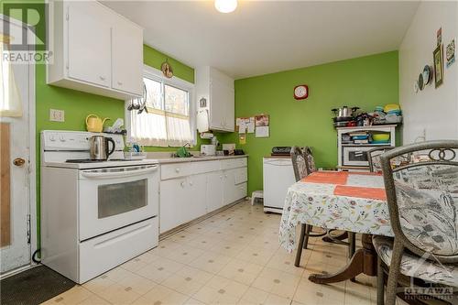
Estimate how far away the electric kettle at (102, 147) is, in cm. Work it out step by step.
Edge pixels: (89, 147), (115, 147)
Physical span ~ 23.5 cm
Span in the image = 115 - 89 = 26 px
Focal length ~ 220 px
Depth = focal length * physical span / span in the image = 220 * 23.5 / 26 = 198.8 cm
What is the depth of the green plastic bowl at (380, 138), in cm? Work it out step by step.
Edge pixels: (372, 137), (389, 137)
Physical span ~ 24.8 cm
Span in the image = 389 - 372 = 17 px
Depth = focal length * physical span / span in the image = 220 * 24.8 / 17 = 320.9 cm
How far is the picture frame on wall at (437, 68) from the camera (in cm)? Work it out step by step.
Edge pixels: (437, 44), (439, 86)
Physical span ~ 33.3 cm
Span in the image = sqrt((439 - 437)**2 + (86 - 44)**2) = 42 px
Depth = focal length * physical span / span in the image = 220 * 33.3 / 42 = 174.4 cm
